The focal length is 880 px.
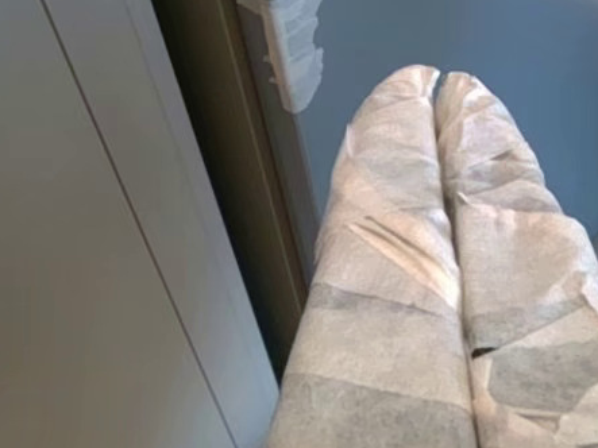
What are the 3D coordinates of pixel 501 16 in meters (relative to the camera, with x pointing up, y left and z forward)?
(0.172, -0.168, 0.710)

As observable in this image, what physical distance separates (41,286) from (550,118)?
52.7 centimetres

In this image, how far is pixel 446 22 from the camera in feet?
2.176

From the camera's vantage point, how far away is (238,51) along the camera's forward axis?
0.570 metres

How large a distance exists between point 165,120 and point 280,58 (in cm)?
10.7

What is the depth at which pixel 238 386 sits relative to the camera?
863mm

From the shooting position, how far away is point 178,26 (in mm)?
592

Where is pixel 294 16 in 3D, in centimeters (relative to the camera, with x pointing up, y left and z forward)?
(12.8, 0.2, 53.5)

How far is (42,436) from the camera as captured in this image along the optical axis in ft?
2.255

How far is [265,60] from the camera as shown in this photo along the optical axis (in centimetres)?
55.9

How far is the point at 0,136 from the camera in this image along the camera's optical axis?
51.8 centimetres

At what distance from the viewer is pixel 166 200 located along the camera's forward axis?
2.142ft

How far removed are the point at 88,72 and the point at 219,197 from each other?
0.219 meters

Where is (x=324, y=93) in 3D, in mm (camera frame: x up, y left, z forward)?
(89, -18, 594)

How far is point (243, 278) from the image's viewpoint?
0.830 metres
